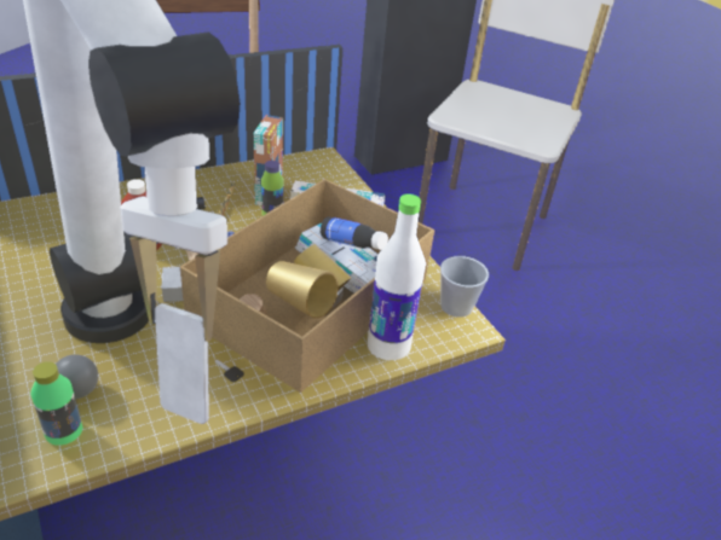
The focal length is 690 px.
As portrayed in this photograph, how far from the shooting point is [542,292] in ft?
7.631

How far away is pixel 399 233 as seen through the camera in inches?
41.17

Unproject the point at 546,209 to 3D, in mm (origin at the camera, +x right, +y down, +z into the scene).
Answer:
(719, -234, 2657)

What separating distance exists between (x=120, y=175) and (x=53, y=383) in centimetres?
69.9

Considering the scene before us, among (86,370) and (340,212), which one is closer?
(86,370)

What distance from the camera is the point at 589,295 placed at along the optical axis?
2336 mm

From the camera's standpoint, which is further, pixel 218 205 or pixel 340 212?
pixel 218 205

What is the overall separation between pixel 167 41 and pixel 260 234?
59.7 centimetres

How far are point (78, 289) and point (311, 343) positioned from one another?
0.369 m

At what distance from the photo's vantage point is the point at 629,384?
202.0 centimetres

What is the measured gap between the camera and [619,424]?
1.897 metres

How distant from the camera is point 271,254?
1.345 metres

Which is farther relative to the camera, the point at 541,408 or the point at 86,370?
the point at 541,408

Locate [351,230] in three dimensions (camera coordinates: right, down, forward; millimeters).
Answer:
(-16, -71, 1237)

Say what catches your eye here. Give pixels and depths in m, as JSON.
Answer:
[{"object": "cup", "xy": [299, 285], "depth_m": 1.130}, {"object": "bottle", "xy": [352, 233], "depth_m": 1.234}, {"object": "box", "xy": [267, 149], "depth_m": 1.424}]

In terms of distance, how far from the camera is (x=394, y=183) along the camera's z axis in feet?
9.196

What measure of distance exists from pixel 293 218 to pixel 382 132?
4.786 ft

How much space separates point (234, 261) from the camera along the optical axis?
4.115ft
